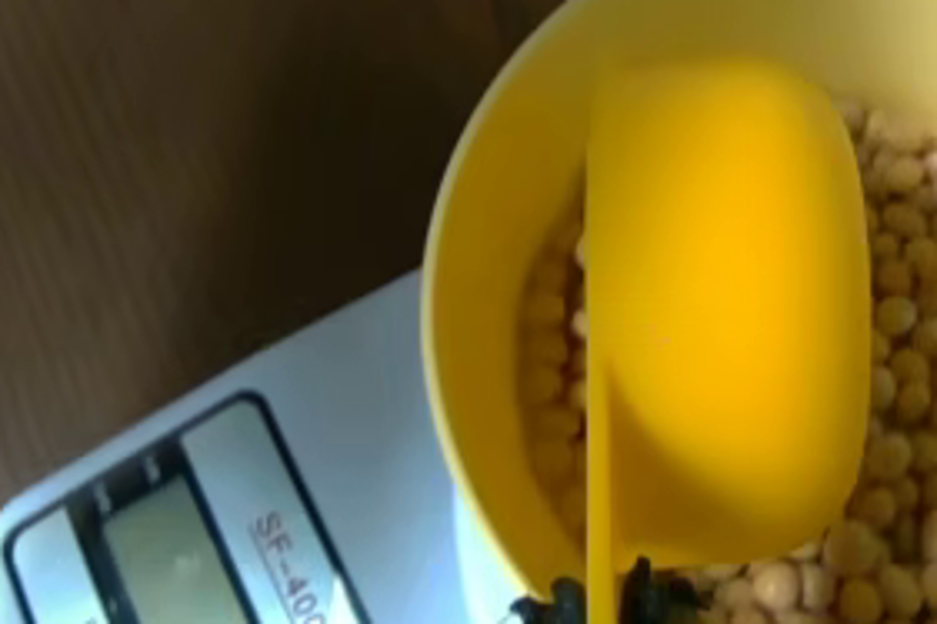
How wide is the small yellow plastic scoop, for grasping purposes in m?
Approximately 0.031 m
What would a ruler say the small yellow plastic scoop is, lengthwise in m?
Approximately 0.056 m
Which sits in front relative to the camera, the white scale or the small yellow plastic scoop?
The small yellow plastic scoop
